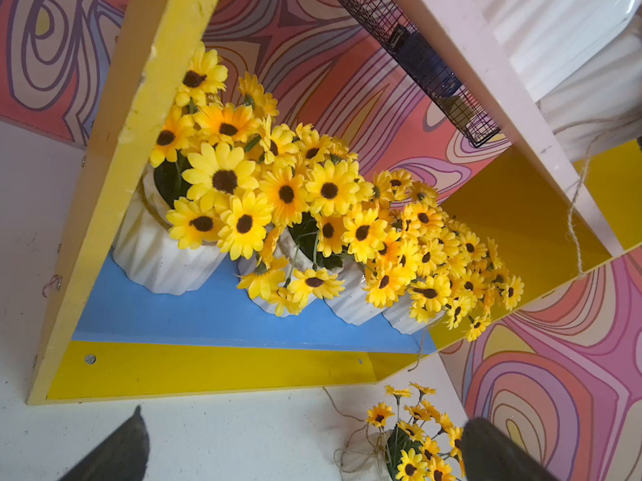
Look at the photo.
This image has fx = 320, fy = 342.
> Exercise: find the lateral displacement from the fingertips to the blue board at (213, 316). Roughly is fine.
left: 8 centimetres
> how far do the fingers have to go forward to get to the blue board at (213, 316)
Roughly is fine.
17 centimetres
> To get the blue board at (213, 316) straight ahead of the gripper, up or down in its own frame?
down
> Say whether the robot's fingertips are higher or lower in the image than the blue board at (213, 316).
lower
